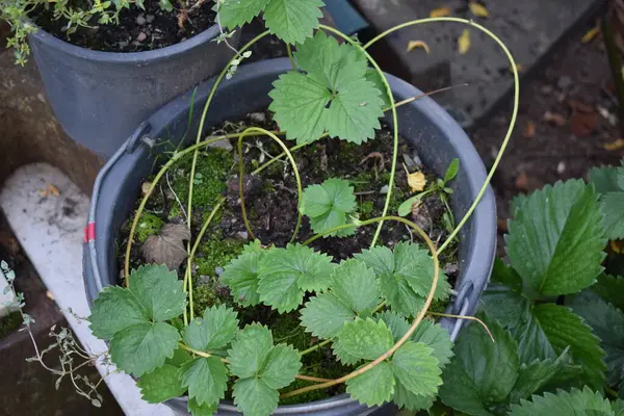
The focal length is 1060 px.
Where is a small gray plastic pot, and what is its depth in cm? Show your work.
Location: (119, 83)
Endpoints: (48, 98), (231, 56)
Size in pixels = √((231 - 48)² + (98 - 56)²) = 188 px
True size ≈ 14.2 cm
Distance from the camera = focal length · true size / size in pixels = 1060 · 14.2 / 188 = 80.1 cm
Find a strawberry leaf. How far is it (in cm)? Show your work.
Location: (557, 239)
Endpoints: (543, 294), (572, 180)
Size in pixels = √((572 - 543)² + (294 - 180)²) = 118 px
True size ≈ 9.8 cm
Distance from the camera = focal length · true size / size in pixels = 1060 · 9.8 / 118 = 88.0 cm
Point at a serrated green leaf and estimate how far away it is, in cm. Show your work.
Location: (546, 331)
Endpoints: (484, 293), (604, 366)
Size in pixels = √((604 - 484)² + (366 - 293)²) = 140 px
True size ≈ 11.7 cm
Distance from the camera = focal length · true size / size in pixels = 1060 · 11.7 / 140 = 88.6 cm
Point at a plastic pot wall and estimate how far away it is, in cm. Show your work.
Location: (249, 100)
Endpoints: (99, 175), (495, 209)
Size in pixels = √((495 - 99)² + (209 - 175)²) = 397 px
True size ≈ 30.0 cm
Distance from the camera = focal length · true size / size in pixels = 1060 · 30.0 / 397 = 80.1 cm
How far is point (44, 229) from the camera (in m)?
0.97
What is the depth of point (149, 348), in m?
0.70
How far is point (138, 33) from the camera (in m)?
0.82
